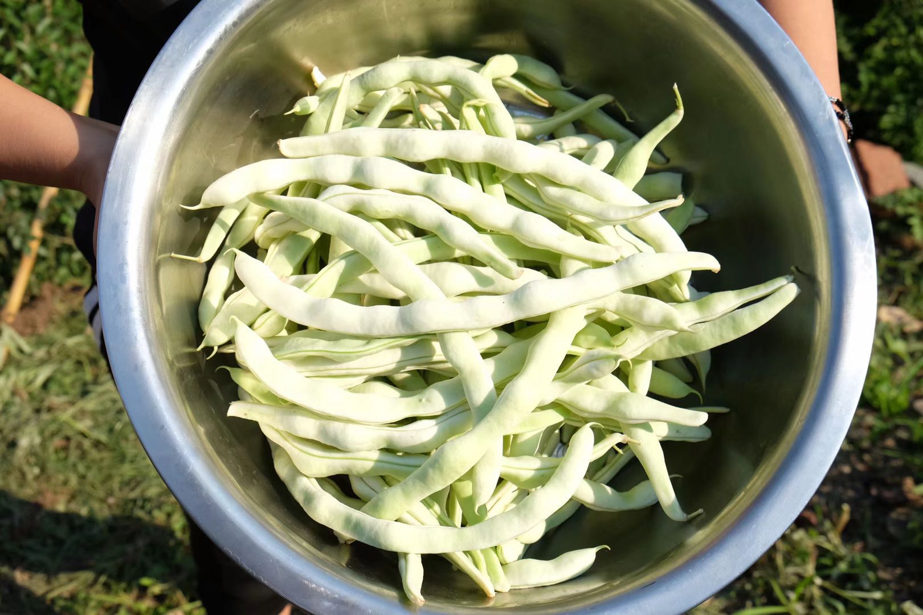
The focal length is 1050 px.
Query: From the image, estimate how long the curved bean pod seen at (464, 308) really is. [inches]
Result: 7.9 in
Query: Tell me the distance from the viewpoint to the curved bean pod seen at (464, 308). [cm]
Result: 44.9 cm
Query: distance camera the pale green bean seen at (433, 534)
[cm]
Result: 44.6 cm
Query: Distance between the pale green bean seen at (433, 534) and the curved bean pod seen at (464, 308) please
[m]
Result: 0.097 m
